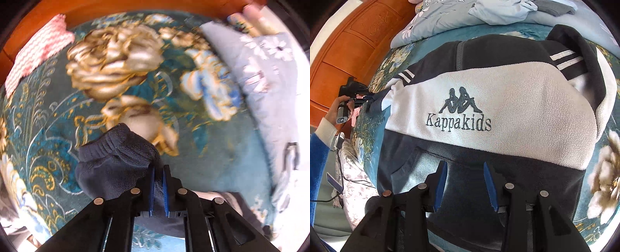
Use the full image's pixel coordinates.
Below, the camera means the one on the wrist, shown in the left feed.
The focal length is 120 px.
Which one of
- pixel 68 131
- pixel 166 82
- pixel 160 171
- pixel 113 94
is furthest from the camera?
pixel 166 82

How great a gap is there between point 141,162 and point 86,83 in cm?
15.4

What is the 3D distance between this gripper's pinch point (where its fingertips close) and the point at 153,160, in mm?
13

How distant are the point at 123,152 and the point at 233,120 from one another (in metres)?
0.25

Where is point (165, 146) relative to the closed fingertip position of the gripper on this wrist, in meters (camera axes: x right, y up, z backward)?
(0.014, 0.018, -0.052)

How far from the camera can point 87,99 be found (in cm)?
15.6

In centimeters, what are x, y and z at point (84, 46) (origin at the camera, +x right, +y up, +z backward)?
(-15.1, 18.7, -16.0)

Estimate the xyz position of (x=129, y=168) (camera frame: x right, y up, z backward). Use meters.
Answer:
(-0.030, -0.036, -0.125)

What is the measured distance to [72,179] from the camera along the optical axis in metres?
0.13

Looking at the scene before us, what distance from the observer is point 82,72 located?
156 millimetres

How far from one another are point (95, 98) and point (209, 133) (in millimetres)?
207

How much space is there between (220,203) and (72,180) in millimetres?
180

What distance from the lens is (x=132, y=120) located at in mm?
175

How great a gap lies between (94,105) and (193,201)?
0.17m

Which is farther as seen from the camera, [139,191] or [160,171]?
[160,171]

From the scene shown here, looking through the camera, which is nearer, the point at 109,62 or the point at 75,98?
the point at 75,98

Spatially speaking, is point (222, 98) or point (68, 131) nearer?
point (68, 131)

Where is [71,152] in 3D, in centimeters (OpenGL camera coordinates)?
(-12.4, -2.4, -14.0)

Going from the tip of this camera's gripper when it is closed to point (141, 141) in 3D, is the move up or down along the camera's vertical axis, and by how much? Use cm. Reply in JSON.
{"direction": "up", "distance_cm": 2.9}

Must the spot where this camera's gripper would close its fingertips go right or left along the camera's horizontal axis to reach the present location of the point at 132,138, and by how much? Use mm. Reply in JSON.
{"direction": "left", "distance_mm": 26}

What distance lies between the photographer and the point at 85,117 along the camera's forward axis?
0.15 metres

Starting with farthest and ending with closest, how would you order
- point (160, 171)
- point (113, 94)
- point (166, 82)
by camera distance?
point (166, 82)
point (113, 94)
point (160, 171)

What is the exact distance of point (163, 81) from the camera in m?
0.20

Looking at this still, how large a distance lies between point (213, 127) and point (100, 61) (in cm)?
24.6

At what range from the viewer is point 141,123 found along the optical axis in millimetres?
178

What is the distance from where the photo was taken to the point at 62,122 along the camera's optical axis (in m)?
0.14

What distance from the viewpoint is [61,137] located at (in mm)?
137
